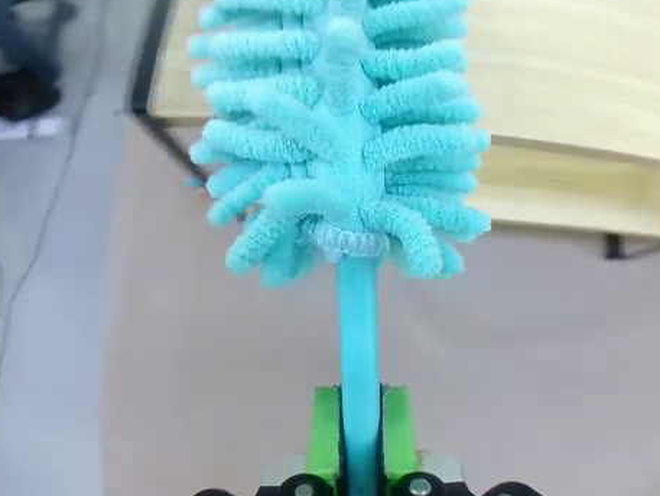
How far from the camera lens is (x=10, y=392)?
1420 mm

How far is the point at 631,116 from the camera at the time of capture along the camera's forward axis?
0.736 ft

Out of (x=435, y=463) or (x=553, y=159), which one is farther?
(x=553, y=159)

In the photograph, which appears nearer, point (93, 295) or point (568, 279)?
point (568, 279)

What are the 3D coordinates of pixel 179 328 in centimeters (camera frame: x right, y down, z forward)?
(-16.8, 8.8, 56.4)

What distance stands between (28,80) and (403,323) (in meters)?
1.474

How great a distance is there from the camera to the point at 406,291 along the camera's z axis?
558mm

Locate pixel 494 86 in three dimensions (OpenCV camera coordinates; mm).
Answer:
(76, -76, 229)

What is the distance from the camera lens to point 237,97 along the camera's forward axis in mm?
109

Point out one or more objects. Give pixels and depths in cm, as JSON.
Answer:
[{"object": "duster", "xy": [337, 106], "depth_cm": 10.9}]

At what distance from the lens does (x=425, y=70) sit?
11.5cm

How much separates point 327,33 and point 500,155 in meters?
0.335

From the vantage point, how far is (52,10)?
1.489 m

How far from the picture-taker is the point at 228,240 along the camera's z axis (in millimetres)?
574

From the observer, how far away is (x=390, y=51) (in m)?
0.113

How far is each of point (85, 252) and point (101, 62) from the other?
0.614 meters

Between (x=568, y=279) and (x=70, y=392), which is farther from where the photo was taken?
(x=70, y=392)

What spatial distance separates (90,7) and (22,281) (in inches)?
36.99
